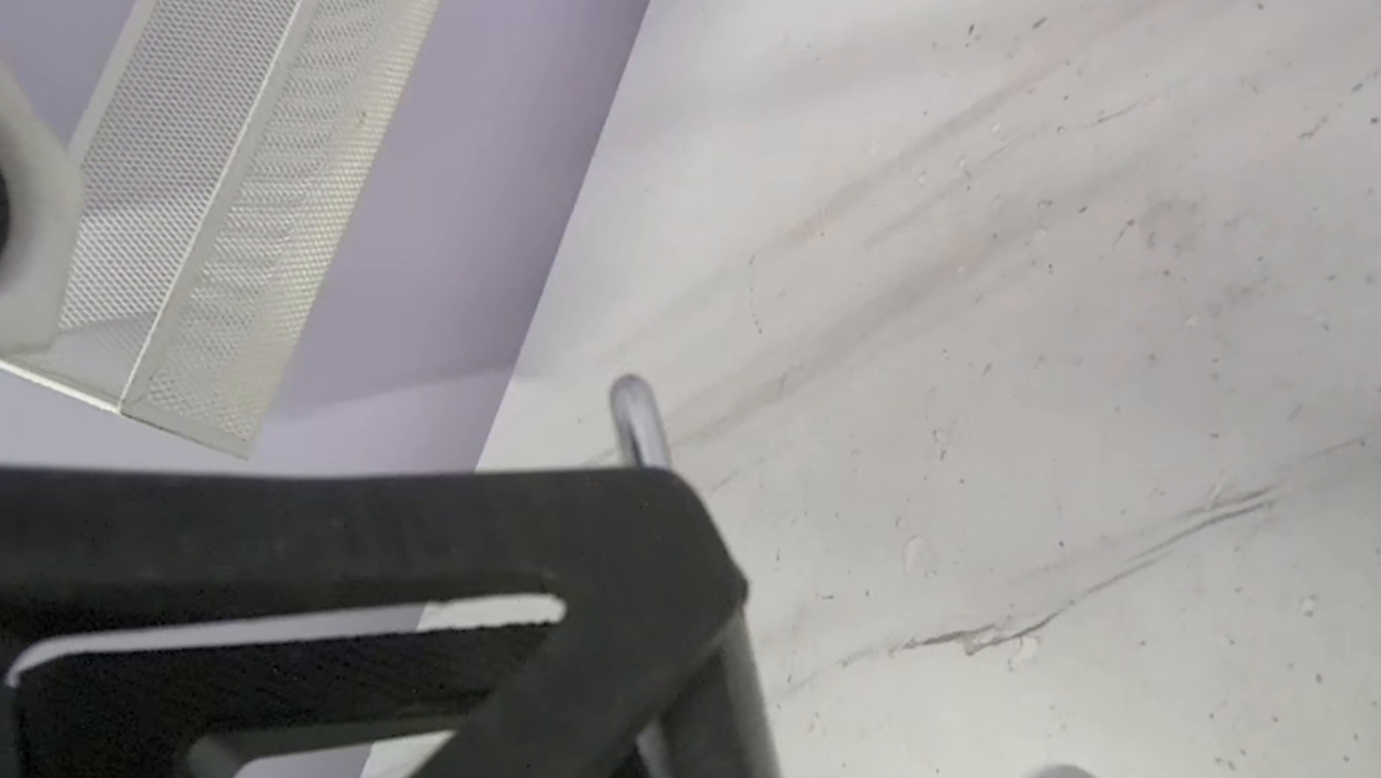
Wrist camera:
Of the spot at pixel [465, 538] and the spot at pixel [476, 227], the spot at pixel [465, 538] is higher.
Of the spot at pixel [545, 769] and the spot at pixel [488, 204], the spot at pixel [488, 204] is lower.
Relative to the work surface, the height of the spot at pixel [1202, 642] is 0.0 centimetres.
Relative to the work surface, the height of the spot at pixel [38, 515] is 23.5 centimetres.
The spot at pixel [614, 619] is 19.6 centimetres above the work surface.
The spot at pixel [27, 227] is 24.1 centimetres above the work surface.
